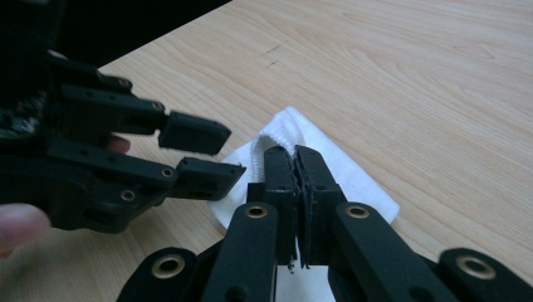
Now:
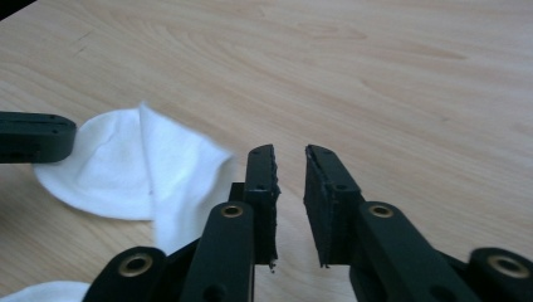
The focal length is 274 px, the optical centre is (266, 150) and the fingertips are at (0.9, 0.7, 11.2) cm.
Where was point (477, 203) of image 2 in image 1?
out of view
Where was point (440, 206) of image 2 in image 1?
out of view
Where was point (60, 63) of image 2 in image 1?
[254, 74]
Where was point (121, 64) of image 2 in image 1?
[322, 87]
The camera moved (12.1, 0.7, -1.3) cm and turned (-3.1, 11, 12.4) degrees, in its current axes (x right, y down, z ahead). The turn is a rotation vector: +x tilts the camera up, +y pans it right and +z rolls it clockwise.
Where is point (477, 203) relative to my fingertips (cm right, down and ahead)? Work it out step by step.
Same point in image 1: out of view, so can't triangulate
Depth ≈ 13.4 cm
Right of the camera = (x - centre x) × depth / focal length = (477 - 266) × 13.4 / 274 = 10.3 cm
Down from the camera = (y - centre y) × depth / focal length = (203 - 150) × 13.4 / 274 = 2.6 cm
Offset = (right, down, depth) - fingertips = (10.3, 2.6, 13.4) - (0.9, 0.7, 11.2) = (9.4, 1.9, 2.2) cm
Between the fingers? no
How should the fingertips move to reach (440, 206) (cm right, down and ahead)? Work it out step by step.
Same point in image 1: out of view, so can't triangulate
Depth ≈ 13.5 cm
Right of the camera = (x - centre x) × depth / focal length = (440 - 266) × 13.5 / 274 = 8.6 cm
Down from the camera = (y - centre y) × depth / focal length = (206 - 150) × 13.5 / 274 = 2.8 cm
Offset = (right, down, depth) - fingertips = (8.6, 2.8, 13.5) - (0.9, 0.7, 11.2) = (7.7, 2.1, 2.3) cm
Between the fingers? no
